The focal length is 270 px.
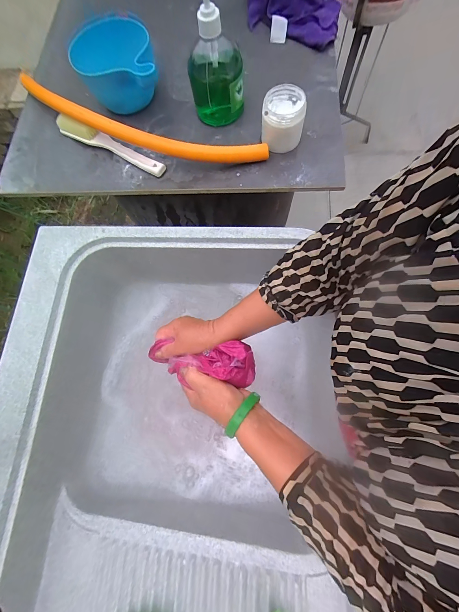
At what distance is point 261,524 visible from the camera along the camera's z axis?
1.353ft

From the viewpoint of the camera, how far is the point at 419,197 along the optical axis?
7.43 inches

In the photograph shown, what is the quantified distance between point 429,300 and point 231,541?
1.372 ft

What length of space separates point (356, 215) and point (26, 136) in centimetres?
61.4

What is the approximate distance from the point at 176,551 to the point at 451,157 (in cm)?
54.6

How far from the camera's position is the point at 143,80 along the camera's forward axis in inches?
13.91

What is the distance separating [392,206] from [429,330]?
0.360ft

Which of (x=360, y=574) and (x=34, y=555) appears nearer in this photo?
(x=360, y=574)

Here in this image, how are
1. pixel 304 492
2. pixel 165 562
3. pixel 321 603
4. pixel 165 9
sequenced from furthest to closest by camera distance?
pixel 165 9, pixel 165 562, pixel 321 603, pixel 304 492

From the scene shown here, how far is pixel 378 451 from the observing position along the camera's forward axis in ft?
0.69

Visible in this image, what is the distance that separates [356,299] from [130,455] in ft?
1.70

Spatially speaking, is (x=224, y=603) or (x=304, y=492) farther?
(x=224, y=603)

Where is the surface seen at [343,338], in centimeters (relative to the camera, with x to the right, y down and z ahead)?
(10.7, 3.1, 25.0)

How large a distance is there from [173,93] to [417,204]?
0.52 metres

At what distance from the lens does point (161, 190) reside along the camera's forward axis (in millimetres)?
444

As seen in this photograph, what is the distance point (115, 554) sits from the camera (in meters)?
0.40

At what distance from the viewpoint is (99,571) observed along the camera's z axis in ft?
1.32

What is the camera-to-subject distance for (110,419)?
546mm

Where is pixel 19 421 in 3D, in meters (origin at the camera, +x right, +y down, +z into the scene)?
(-0.308, 0.169, 0.389)

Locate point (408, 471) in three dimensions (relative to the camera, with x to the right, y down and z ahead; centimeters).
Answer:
(11.9, 11.0, 17.8)

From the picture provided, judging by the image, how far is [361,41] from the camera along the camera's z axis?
1.15 m

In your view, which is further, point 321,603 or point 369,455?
point 321,603

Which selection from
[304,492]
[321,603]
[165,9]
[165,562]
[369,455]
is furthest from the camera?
[165,9]
